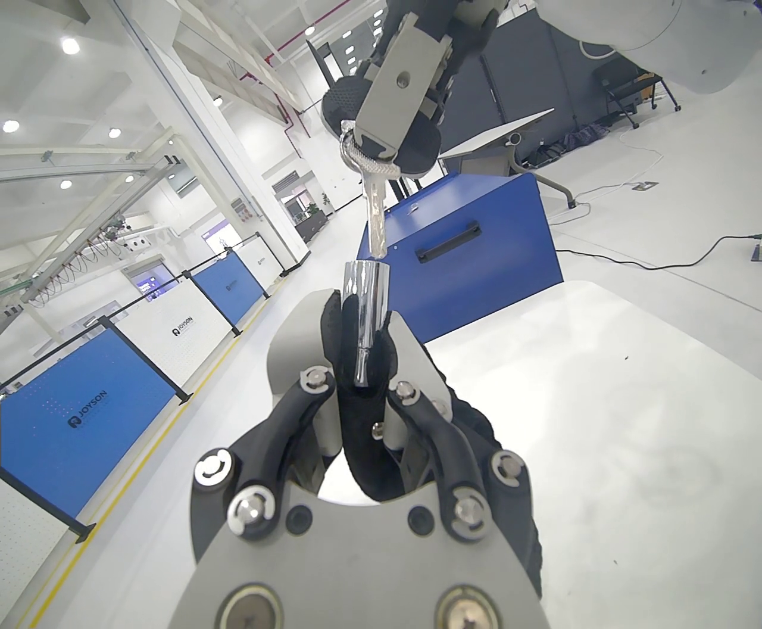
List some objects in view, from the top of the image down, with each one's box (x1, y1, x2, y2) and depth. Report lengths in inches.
- black chair: [593, 55, 682, 129]; 113.5 in
- white folding table: [439, 108, 576, 209]; 73.5 in
- blue metal toolbox: [383, 173, 563, 342]; 24.2 in
- white barrier panel: [236, 238, 283, 291]; 227.4 in
- blue barrier panel: [193, 253, 264, 324]; 184.4 in
- white barrier panel: [117, 280, 231, 386]; 136.2 in
- blue barrier panel: [0, 330, 174, 516]; 85.1 in

